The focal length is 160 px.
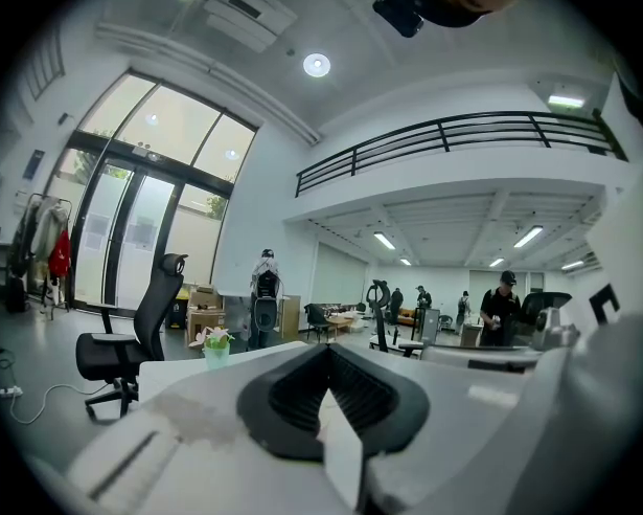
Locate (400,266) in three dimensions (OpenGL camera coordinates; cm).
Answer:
(272.3, -29.4, -505.8)

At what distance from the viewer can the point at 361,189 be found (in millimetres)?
2166

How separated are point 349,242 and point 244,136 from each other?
4111mm

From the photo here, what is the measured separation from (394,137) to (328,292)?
152.82 inches

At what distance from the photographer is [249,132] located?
9.741ft

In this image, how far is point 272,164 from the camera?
10.518ft

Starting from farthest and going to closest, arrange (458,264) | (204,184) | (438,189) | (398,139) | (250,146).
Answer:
(458,264), (250,146), (204,184), (398,139), (438,189)

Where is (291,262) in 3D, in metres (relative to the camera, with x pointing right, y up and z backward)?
(-0.683, -0.106, -3.512)

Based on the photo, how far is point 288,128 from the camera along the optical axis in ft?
10.79

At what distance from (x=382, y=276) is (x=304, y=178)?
4075 mm

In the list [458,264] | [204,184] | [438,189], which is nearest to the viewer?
[438,189]

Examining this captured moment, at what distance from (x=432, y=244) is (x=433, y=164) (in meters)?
2.92

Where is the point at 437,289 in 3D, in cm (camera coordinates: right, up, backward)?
(376.4, -101.3, -437.4)

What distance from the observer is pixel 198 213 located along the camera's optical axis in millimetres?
2393

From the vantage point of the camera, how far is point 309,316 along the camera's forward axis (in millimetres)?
3354

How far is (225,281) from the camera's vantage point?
257.4 cm

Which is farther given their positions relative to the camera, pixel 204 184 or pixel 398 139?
pixel 204 184

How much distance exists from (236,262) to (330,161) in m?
2.76

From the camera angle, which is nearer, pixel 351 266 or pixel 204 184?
pixel 204 184

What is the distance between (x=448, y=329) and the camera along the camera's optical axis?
3918 mm

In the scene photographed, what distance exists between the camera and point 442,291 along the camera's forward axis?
4.25 m

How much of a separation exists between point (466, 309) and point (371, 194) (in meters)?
4.48

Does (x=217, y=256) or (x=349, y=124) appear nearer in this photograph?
(x=217, y=256)
